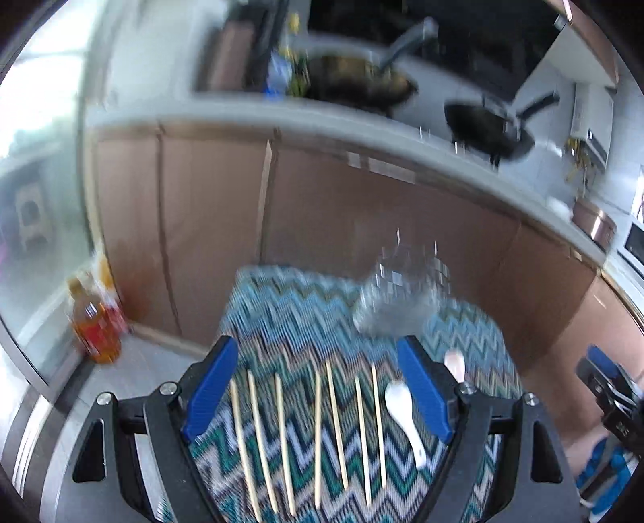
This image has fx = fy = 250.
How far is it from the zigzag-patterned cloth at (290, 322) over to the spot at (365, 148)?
12.9 in
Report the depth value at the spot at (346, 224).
18.6 in
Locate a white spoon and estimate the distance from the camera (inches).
(404, 418), 11.3 in
